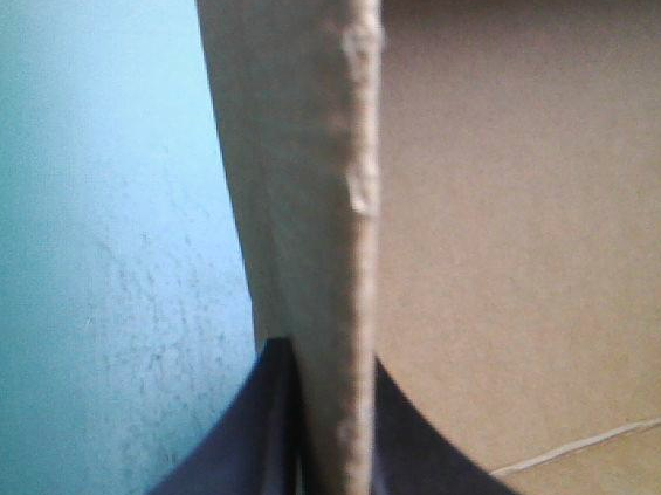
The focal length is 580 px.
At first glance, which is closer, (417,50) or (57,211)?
(417,50)

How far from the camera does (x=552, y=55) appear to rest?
0.558 ft

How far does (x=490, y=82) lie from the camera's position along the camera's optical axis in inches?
6.59

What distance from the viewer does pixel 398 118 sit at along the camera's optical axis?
0.16 m

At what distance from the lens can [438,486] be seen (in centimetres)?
6.9

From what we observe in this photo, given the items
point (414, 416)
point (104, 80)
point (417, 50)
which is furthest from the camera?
point (104, 80)

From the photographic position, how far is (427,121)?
16.4 centimetres

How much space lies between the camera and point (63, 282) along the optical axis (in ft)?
1.16

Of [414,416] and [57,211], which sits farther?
[57,211]

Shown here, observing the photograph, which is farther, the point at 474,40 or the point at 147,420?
the point at 147,420

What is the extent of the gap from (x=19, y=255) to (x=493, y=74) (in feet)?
1.00

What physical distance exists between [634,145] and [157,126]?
345 mm

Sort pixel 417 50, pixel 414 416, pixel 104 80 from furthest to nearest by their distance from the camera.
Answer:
1. pixel 104 80
2. pixel 417 50
3. pixel 414 416

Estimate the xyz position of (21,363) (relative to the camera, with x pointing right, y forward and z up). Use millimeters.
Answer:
(-172, 322, -65)

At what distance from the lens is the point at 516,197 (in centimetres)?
17.2

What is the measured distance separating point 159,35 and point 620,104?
408 mm

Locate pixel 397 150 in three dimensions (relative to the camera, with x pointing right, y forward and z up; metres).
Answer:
(0.019, 0.162, 0.027)

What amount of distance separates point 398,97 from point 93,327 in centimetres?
26.0

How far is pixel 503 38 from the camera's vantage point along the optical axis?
0.546 ft

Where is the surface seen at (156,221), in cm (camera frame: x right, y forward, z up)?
(-11.9, 39.3, 1.8)

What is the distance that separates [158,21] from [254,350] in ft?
1.00

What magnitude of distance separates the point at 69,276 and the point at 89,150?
0.332 ft

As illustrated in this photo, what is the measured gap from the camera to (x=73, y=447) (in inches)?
12.21
